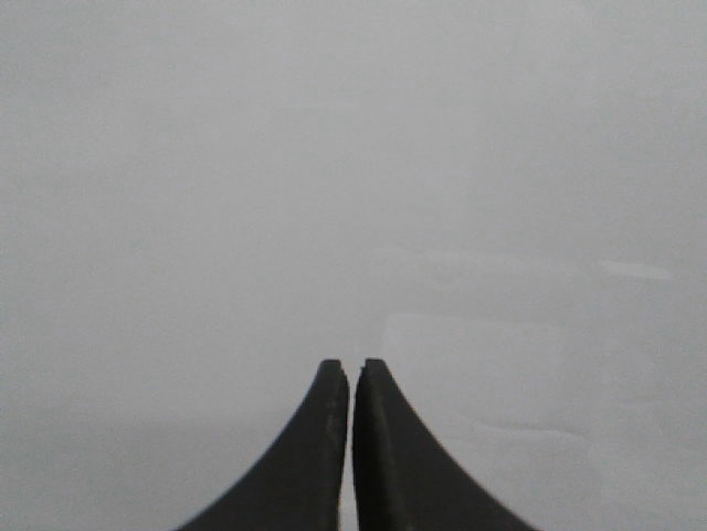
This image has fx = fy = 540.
Question: Find out if the spot at pixel (x=53, y=444) is farther than 0.6 m from the camera
(Y/N)
Answer: N

Question: Find out if the spot at pixel (x=229, y=361) is farther than 0.1 m from the camera
(Y/N)
Answer: Y

Question: Find out if the spot at pixel (x=93, y=366) is farther than 0.5 m from the camera
(Y/N)
Answer: N

Question: Find out if the spot at pixel (x=268, y=450) is farther than 0.1 m from the camera
(Y/N)
Answer: N

Question: Find out if the spot at pixel (x=273, y=448) is farther than 0.14 m from the camera
(Y/N)
Answer: N

Question: Find out if the spot at pixel (x=210, y=431) is farther than 0.3 m from the camera
(Y/N)
Answer: N

Question: What's the range from the camera to the spot at pixel (x=330, y=499) (metres)? A rough figure will do.
Answer: About 0.07 m

